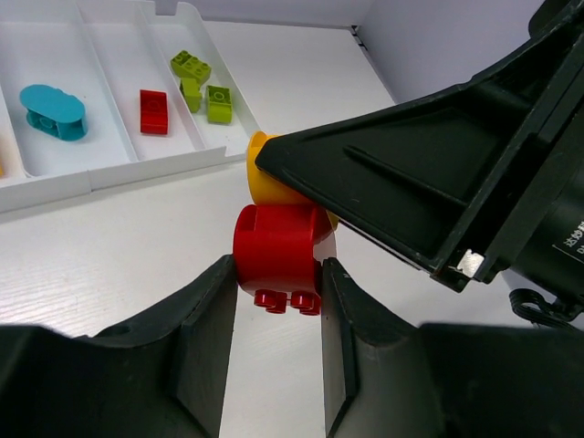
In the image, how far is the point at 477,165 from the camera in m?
0.123

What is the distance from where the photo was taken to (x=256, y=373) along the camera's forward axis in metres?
0.358

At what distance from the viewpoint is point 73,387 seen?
0.044m

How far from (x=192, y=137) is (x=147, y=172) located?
0.081m

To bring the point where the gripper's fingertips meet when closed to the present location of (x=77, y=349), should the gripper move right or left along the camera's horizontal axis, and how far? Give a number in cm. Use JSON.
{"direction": "left", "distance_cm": 2.0}

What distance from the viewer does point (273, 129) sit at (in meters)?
0.519

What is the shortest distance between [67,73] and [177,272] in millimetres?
288

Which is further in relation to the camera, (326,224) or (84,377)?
(326,224)

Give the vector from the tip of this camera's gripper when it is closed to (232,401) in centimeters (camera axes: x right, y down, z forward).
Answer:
(-4.8, 15.2, 18.9)

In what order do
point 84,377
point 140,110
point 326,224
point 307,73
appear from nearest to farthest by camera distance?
point 84,377 → point 326,224 → point 140,110 → point 307,73

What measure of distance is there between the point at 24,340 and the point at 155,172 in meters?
0.395

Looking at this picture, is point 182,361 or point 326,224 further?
point 326,224

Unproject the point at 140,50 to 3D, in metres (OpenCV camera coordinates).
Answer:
(-0.206, -0.241, 0.490)

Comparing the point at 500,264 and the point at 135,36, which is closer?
the point at 500,264

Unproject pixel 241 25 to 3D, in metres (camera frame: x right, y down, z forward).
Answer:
(-0.080, -0.340, 0.603)

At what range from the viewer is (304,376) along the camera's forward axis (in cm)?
37.4

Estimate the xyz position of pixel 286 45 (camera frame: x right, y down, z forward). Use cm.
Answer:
(-0.4, -31.4, 62.1)

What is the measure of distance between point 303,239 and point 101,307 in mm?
278

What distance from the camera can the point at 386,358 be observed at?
43 mm

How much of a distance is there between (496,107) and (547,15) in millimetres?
99

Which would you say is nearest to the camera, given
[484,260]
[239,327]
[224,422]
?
[484,260]

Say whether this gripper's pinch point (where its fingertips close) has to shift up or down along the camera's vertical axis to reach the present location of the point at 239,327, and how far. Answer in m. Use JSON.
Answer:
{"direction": "down", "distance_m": 0.090}

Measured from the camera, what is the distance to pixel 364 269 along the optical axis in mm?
463

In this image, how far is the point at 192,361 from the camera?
0.083m

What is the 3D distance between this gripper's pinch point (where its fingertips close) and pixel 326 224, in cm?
2.8

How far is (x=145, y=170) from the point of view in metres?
0.392

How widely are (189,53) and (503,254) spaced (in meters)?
0.528
